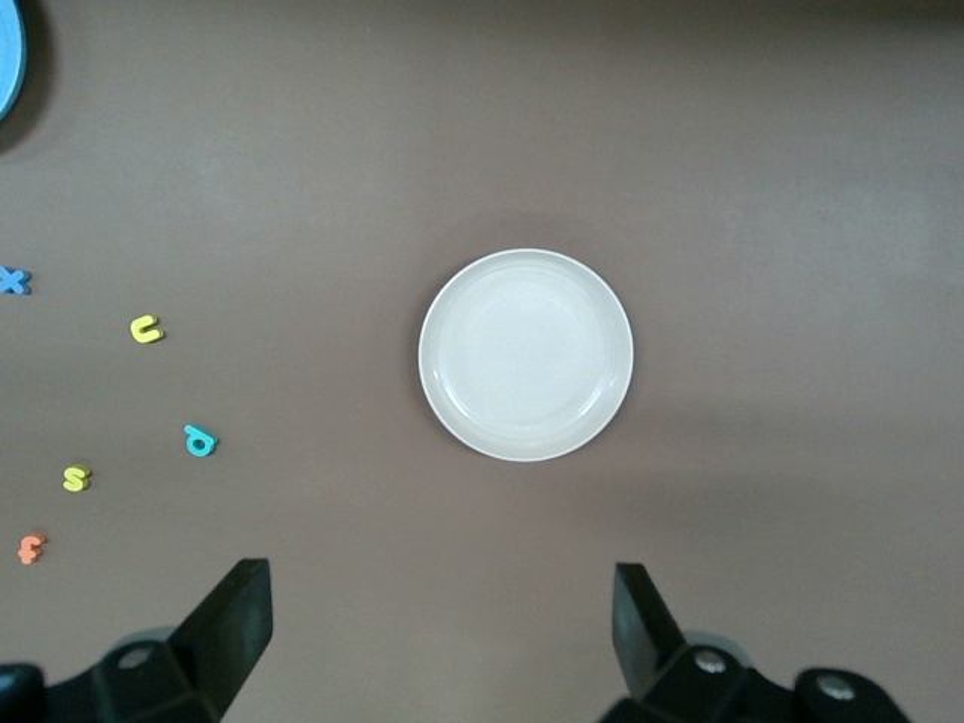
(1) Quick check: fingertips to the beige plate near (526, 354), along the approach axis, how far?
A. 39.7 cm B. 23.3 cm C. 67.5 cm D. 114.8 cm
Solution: A.
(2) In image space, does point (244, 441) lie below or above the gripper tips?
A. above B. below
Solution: A.
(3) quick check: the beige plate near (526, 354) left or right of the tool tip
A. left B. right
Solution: B.
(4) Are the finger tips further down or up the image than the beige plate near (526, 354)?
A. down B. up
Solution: A.
